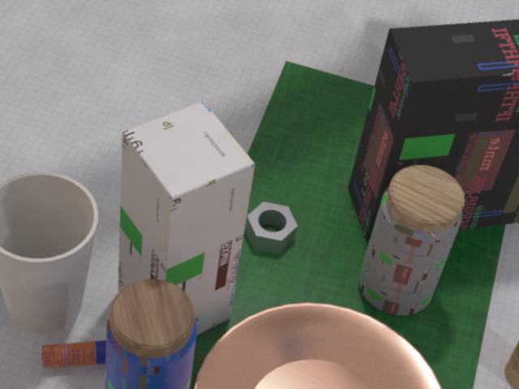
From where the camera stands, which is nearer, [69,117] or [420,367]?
[420,367]

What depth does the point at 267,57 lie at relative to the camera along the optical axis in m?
1.174

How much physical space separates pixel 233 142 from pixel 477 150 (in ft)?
0.799

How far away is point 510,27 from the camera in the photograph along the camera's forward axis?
93.6 cm

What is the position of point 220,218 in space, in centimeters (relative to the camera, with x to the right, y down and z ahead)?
(-2.8, 1.7, 84.2)

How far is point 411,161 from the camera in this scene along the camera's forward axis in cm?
96.0

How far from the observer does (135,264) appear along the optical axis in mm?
907

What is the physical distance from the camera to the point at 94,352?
914 millimetres

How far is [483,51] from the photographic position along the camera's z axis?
0.914 m

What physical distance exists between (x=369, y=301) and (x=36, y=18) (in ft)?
1.493

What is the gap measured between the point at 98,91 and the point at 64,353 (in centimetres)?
30.5

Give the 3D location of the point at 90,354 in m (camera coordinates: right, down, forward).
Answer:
(-0.132, 0.125, 0.913)

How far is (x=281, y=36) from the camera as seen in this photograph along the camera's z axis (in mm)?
1196

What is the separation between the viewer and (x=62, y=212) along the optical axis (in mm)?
922

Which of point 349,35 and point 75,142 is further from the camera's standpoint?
point 349,35

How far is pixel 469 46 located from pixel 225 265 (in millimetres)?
256

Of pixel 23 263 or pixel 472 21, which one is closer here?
pixel 23 263
